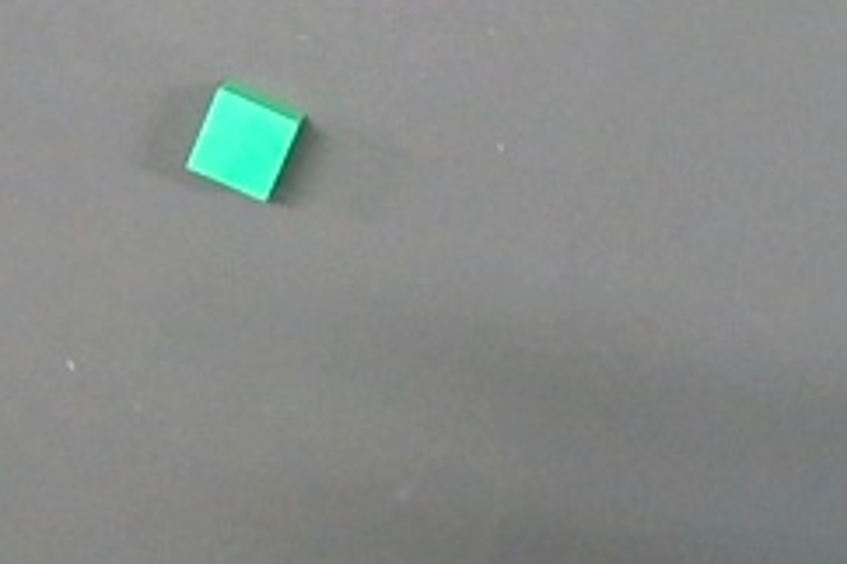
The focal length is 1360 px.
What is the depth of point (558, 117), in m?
0.565
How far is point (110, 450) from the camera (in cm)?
61.3
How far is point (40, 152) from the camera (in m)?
0.587
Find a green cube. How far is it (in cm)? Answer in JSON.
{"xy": [246, 138], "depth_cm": 55.6}
